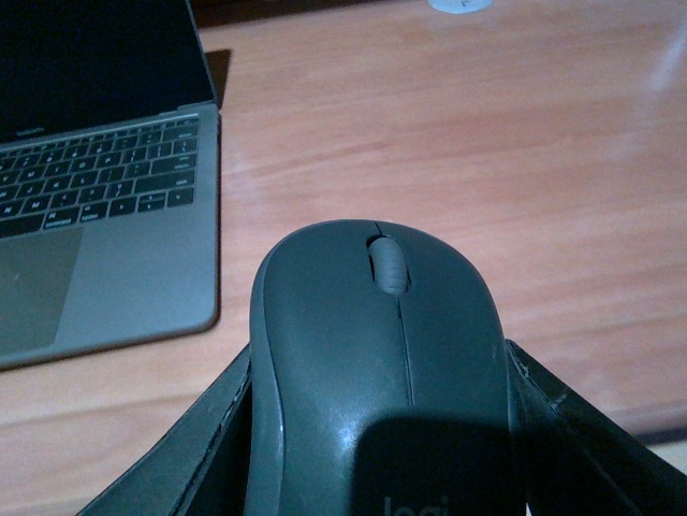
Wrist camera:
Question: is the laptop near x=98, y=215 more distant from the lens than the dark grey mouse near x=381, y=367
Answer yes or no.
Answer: Yes

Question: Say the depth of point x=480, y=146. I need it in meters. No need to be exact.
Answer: 0.33 m

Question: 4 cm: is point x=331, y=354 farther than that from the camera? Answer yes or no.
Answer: Yes

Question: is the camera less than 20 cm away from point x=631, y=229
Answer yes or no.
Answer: No

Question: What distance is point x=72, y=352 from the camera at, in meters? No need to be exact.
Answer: 0.24 m

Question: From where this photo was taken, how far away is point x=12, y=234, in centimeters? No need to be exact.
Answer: 30 cm

